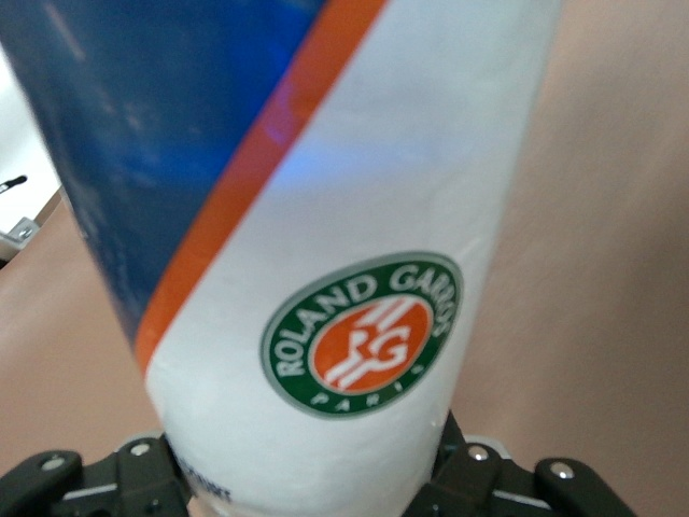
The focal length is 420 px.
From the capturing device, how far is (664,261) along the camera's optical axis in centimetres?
26.0

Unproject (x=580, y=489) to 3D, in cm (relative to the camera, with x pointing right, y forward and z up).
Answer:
(5.4, 9.6, -5.3)

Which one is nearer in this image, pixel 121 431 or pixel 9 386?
pixel 121 431

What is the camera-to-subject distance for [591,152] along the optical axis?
297mm

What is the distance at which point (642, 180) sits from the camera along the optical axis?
0.28 m

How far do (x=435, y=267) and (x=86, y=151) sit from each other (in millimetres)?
58

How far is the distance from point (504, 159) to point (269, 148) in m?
0.06

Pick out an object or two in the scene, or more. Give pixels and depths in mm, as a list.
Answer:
- can (324, 269): 67 mm

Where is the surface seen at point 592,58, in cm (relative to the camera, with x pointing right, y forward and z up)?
(19.2, 32.4, 16.0)

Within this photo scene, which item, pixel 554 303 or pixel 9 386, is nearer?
pixel 554 303

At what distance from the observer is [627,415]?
23.6cm

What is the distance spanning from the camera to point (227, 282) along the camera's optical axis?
67mm

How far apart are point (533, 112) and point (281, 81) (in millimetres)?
318

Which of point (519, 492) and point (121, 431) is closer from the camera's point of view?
point (519, 492)

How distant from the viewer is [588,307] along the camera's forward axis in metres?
0.26

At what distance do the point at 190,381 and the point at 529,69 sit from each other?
9.0 centimetres

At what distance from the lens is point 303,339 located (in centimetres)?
7.4

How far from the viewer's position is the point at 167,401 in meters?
0.09
